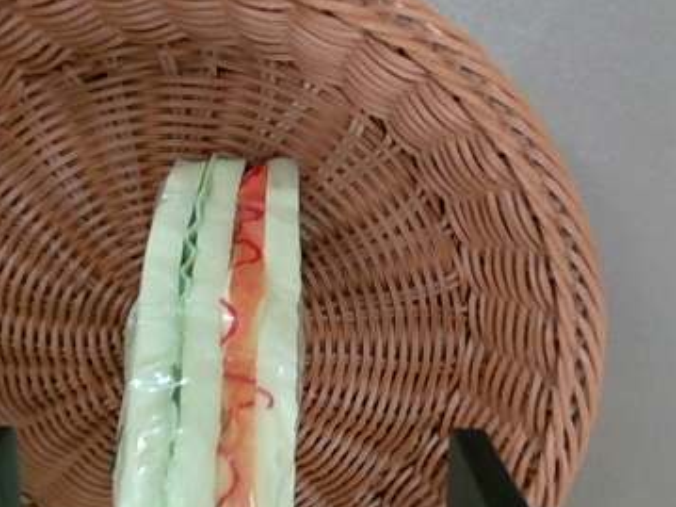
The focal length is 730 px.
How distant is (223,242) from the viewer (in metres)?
0.24

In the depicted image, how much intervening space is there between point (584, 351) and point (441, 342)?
6.2cm

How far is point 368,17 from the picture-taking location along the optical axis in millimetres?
211

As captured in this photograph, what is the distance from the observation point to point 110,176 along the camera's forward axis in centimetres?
26.9

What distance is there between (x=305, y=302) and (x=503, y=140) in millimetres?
106

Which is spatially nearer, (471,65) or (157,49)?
(471,65)

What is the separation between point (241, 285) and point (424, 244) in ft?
0.27

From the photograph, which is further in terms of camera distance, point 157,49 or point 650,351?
point 650,351

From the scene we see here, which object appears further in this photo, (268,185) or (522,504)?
(268,185)

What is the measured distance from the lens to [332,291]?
288mm

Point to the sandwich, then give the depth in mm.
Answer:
(215, 404), 209 mm

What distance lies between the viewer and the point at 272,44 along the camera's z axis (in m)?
0.24

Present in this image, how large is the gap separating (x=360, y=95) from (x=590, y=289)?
0.329ft

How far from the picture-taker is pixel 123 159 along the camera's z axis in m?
0.27

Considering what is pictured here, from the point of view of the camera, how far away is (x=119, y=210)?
0.27 m

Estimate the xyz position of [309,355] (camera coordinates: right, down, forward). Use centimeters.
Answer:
(-1.2, 4.0, 29.6)

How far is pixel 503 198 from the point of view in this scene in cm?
24.4

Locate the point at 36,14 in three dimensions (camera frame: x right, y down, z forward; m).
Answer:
(-0.096, -0.076, 0.221)
